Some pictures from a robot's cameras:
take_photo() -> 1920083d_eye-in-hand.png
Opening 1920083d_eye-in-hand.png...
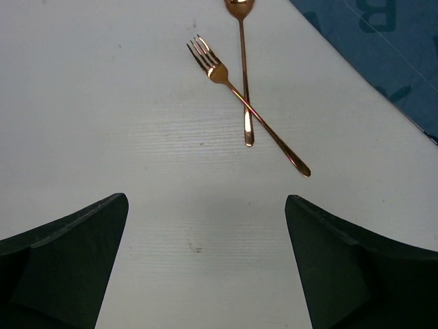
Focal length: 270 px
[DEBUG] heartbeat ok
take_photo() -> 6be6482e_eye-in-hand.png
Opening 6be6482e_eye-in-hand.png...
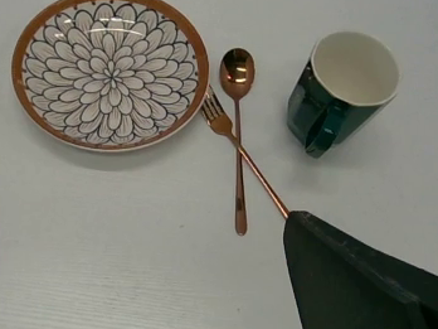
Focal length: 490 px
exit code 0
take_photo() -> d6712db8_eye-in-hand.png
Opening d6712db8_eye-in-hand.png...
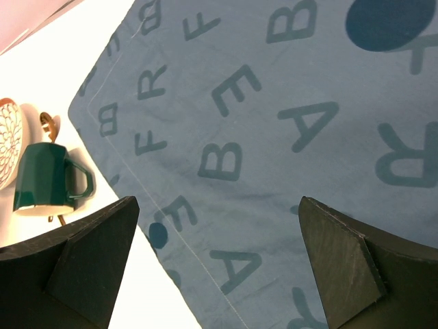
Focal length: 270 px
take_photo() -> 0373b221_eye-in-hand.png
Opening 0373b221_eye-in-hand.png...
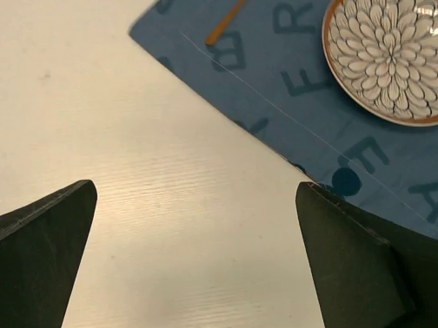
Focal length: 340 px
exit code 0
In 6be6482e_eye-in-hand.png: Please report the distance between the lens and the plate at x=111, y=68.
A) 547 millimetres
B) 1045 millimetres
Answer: A) 547 millimetres
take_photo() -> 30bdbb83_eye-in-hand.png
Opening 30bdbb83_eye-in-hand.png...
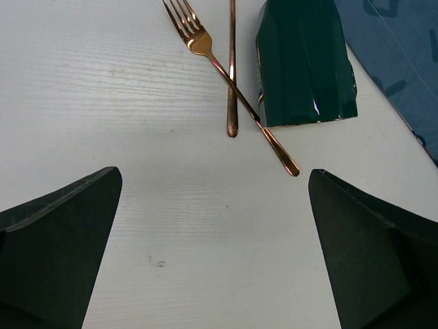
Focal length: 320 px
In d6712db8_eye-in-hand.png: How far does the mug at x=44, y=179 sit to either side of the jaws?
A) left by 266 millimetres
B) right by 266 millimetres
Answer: A) left by 266 millimetres
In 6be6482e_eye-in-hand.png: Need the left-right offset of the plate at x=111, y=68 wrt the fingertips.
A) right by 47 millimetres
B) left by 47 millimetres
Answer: B) left by 47 millimetres
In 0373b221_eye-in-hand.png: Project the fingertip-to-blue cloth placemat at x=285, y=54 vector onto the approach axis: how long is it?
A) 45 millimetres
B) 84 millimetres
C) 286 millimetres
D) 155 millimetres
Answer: C) 286 millimetres
